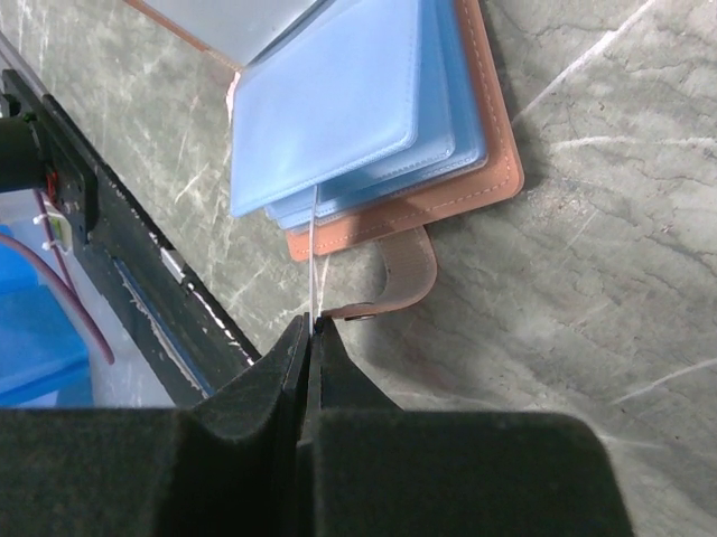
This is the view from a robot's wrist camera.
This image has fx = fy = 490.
For this photo, is point [378, 88] or point [223, 338] closer to the camera?
point [378, 88]

What is the distance between the camera and point [199, 299]?
around 293 mm

Find which of point [426, 421] and point [450, 119] lies farther from the camera.
point [450, 119]

Which of point [576, 377] or point [250, 284] is the shorter distance from the camera?
point [576, 377]

